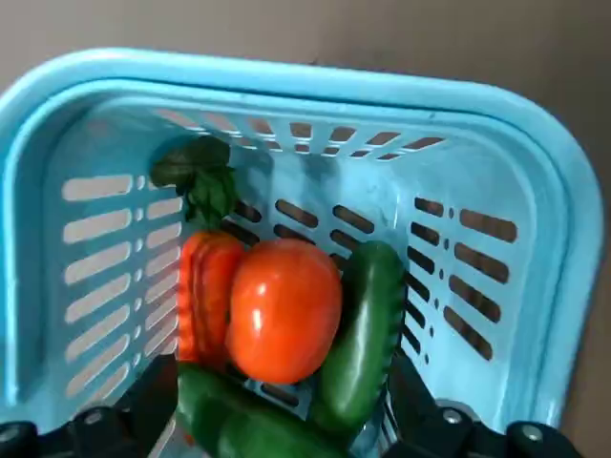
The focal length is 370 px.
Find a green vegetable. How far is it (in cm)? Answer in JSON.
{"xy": [353, 374], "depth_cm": 24.1}
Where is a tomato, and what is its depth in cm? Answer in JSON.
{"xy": [287, 288], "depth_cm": 20.9}
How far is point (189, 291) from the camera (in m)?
0.237
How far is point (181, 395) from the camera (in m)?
0.227
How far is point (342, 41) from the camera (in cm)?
24.6
